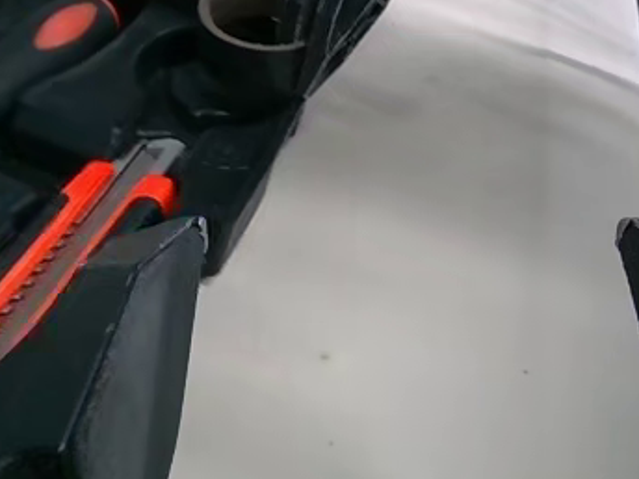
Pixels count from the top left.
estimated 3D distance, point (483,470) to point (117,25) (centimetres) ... 20.1
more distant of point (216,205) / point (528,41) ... point (528,41)
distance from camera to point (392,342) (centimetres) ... 21.4
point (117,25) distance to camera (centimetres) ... 27.3
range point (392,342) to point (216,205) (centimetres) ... 6.5
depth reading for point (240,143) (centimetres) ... 23.2
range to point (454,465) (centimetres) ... 19.1
